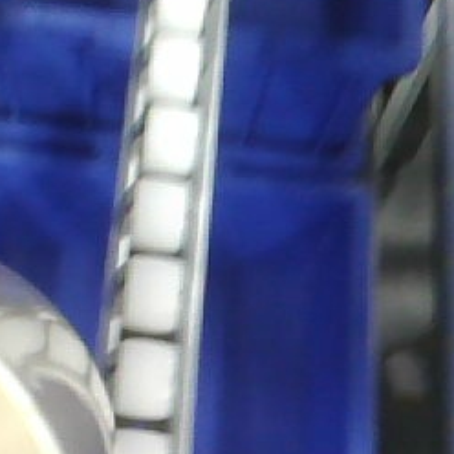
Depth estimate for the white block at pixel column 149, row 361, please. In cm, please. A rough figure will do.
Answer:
Depth: 36 cm.
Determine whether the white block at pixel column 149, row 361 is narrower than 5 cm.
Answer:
yes
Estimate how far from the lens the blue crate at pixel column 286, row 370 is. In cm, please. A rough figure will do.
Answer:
About 86 cm.
